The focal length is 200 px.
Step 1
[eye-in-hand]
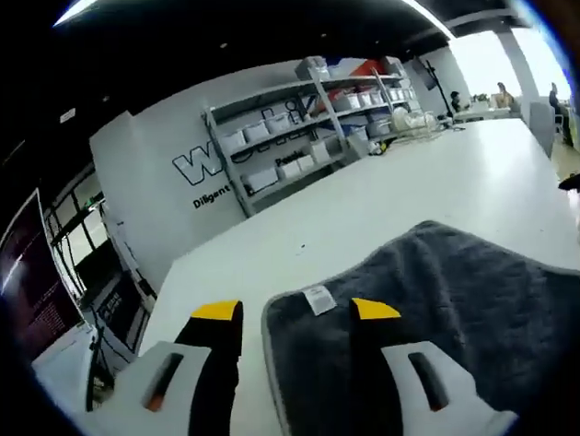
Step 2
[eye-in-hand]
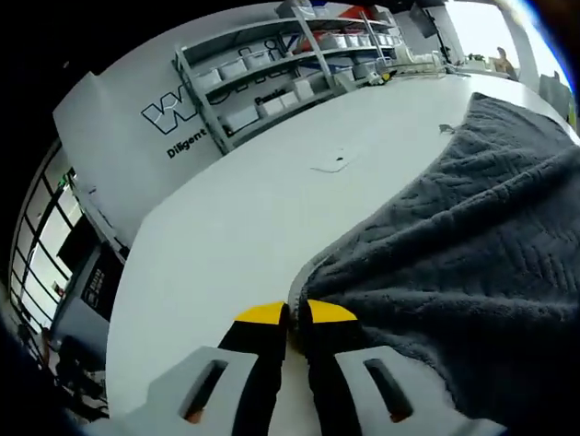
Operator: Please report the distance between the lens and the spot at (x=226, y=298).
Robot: 16.4 cm
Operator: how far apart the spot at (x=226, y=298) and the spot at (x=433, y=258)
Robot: 17.0 cm
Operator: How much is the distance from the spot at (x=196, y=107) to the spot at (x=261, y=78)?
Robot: 97.2 cm
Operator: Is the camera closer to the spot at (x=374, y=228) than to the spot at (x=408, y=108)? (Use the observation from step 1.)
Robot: yes
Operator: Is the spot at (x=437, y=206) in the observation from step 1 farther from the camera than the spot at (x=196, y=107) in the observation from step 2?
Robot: no
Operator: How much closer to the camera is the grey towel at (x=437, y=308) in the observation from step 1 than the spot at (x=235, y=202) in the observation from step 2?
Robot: 17.4 cm
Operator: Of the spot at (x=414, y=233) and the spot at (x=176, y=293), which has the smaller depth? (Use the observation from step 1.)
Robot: the spot at (x=414, y=233)
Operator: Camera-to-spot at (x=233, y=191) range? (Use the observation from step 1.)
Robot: 256.8 cm
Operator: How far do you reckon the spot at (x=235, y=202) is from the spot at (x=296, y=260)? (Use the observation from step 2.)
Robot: 19.3 cm
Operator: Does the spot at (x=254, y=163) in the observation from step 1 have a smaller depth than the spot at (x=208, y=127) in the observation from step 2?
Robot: no
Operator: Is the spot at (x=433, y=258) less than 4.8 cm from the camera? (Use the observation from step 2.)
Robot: no
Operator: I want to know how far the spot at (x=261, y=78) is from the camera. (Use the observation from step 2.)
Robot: 212.2 cm
